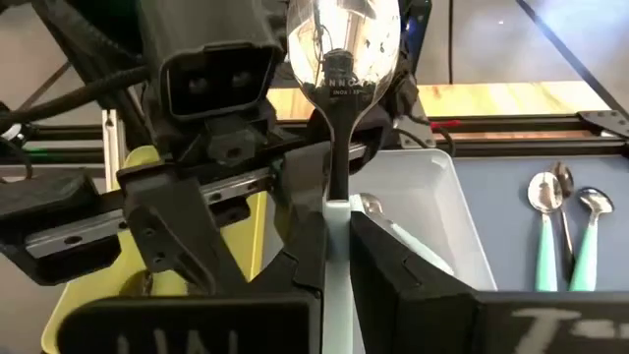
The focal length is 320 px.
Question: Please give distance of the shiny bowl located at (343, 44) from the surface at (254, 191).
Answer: ~3.8 in

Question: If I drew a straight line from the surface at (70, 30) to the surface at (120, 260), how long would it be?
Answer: ~12.8 in

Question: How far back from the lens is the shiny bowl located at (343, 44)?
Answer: ~3.7 in

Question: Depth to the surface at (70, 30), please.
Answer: ~5.8 in

